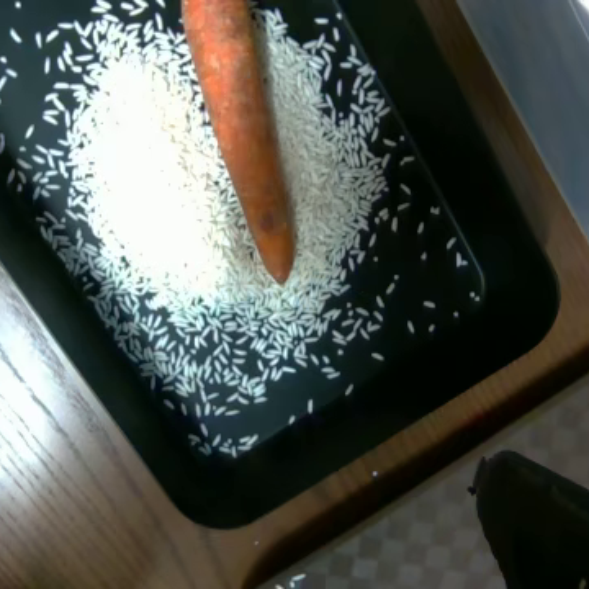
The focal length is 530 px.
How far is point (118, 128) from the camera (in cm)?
23.3
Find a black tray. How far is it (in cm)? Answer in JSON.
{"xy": [223, 491], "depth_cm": 25.0}
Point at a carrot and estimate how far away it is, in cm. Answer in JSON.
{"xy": [226, 58], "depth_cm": 20.7}
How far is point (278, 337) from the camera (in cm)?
25.4
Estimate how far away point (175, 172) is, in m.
0.238
